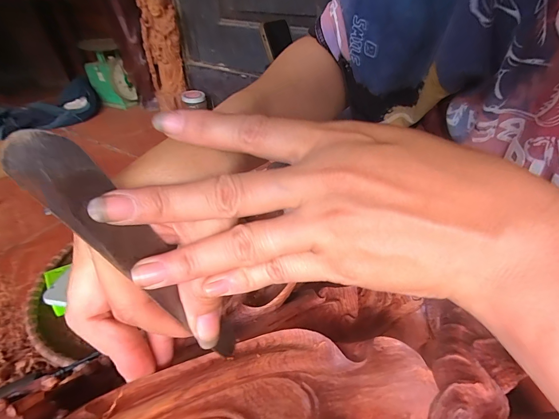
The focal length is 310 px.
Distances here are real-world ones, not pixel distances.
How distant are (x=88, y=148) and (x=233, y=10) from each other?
542 millimetres

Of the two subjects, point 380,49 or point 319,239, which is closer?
point 319,239

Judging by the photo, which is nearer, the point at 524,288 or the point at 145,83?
the point at 524,288

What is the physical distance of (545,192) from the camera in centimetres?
10.0

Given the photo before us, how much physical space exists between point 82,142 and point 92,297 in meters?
0.899

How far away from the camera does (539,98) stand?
0.199m

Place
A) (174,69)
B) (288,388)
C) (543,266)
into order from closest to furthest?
(543,266)
(288,388)
(174,69)

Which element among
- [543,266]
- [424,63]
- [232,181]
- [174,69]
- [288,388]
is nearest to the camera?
[543,266]

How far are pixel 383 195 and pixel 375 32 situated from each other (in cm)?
19.4

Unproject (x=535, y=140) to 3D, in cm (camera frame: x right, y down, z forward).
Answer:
(18.1, -4.8, 20.7)

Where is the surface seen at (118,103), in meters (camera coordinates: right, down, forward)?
(-0.542, -0.360, 1.122)

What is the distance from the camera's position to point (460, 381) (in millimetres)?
115

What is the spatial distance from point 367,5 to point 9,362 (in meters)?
0.578

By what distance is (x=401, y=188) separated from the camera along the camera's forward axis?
0.364 ft

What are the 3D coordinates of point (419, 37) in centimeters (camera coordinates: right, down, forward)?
(10.6, -13.0, 22.9)

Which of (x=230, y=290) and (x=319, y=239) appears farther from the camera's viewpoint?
(x=230, y=290)

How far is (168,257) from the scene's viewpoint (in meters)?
0.138

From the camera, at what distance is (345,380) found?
170 mm

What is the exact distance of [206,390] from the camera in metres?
0.152

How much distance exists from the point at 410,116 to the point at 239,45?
803 millimetres

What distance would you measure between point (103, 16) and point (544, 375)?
1.298 metres

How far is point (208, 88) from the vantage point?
102.8 centimetres

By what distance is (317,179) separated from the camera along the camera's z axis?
122mm
